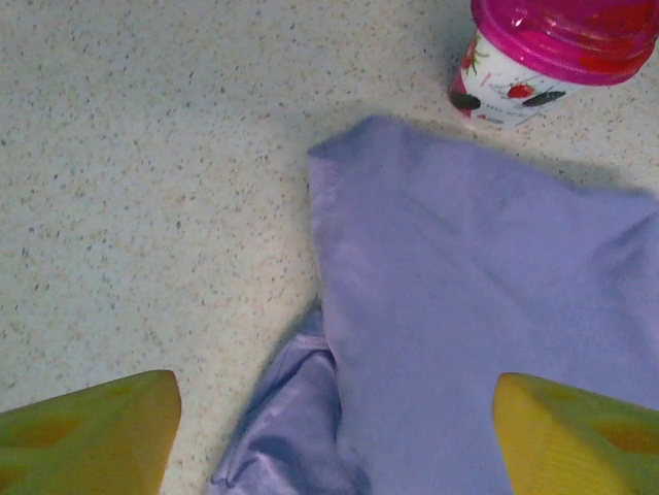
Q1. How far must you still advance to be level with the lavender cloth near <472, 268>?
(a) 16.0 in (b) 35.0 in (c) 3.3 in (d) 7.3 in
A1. d

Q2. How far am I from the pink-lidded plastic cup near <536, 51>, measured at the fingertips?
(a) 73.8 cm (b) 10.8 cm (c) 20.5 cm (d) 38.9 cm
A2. c

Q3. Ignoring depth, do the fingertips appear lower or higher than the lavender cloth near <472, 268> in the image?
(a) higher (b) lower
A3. b

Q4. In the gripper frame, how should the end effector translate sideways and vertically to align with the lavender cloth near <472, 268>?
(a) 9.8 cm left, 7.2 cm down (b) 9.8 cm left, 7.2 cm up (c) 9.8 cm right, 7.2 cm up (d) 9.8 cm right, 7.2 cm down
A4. d

